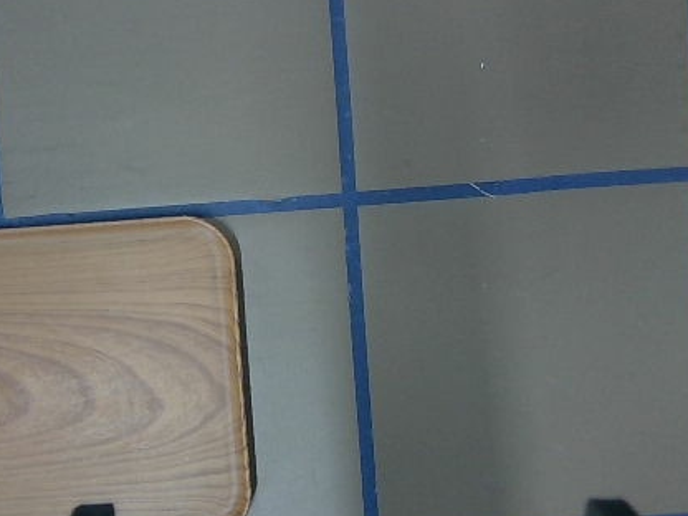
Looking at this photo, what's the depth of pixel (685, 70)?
Approximately 54 cm.
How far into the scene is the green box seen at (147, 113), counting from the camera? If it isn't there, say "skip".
skip
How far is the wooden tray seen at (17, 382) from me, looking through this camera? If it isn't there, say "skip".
The camera is 52 cm from the wooden tray seen at (17, 382).
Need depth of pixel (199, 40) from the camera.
Roughly 52 cm.
